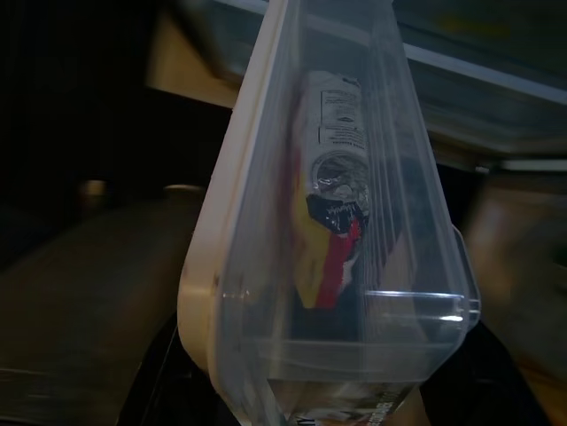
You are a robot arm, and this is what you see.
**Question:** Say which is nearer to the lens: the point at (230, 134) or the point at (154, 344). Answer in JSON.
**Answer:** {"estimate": "point at (154, 344)"}

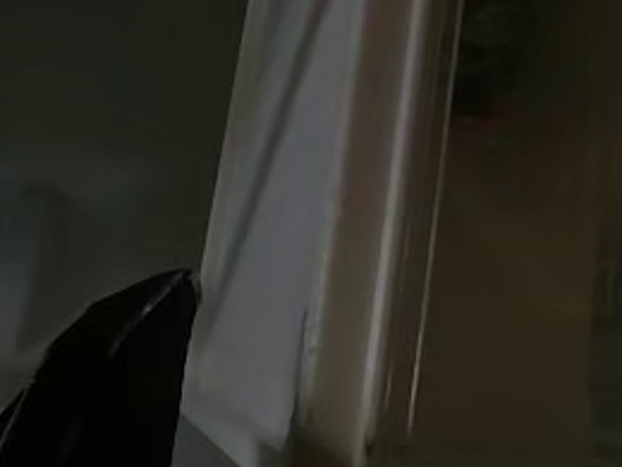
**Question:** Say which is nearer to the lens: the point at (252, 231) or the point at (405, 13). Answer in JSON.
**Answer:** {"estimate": "point at (405, 13)"}

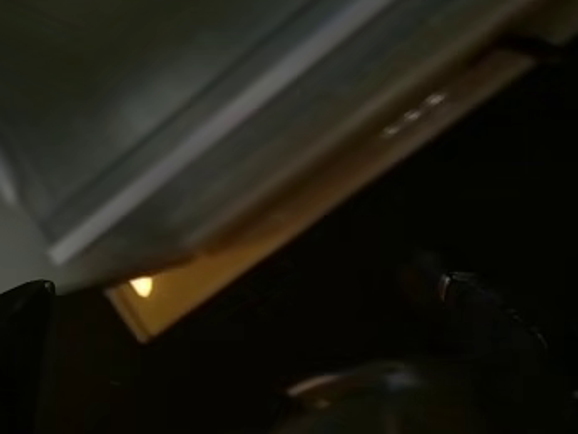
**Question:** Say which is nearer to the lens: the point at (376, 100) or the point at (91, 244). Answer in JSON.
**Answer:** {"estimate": "point at (91, 244)"}

